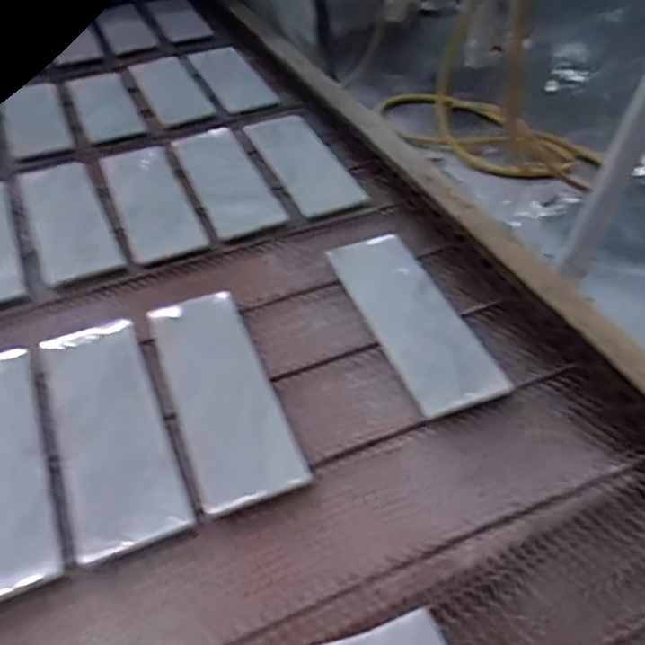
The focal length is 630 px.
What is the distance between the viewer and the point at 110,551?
1.927ft

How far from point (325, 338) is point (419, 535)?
11.17 inches

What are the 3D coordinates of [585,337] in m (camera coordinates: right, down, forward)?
(0.336, 0.019, 0.808)

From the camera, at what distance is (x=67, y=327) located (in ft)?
2.765

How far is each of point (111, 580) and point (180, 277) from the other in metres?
0.457

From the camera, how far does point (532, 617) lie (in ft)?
1.787

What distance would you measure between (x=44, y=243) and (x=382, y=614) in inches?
27.92

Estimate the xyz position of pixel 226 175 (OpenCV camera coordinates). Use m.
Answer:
(-0.169, -0.259, 1.115)

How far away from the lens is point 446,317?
0.808m

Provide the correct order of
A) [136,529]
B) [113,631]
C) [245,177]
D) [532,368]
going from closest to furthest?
1. [113,631]
2. [136,529]
3. [532,368]
4. [245,177]

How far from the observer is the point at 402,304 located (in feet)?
2.724

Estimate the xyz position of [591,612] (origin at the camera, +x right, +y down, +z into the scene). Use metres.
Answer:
(0.233, 0.251, 0.547)

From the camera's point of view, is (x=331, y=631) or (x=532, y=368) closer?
(x=331, y=631)

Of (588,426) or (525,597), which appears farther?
(588,426)

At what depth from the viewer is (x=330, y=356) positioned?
787 millimetres

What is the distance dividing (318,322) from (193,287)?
0.207 metres

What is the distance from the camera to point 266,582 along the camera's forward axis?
1.881ft

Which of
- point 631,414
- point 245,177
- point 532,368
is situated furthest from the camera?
point 245,177

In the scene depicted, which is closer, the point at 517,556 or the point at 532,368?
the point at 517,556

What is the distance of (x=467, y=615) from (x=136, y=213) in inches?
30.59

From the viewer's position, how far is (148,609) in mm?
556

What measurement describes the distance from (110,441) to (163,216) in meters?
0.467

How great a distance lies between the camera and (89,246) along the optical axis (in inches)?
36.99
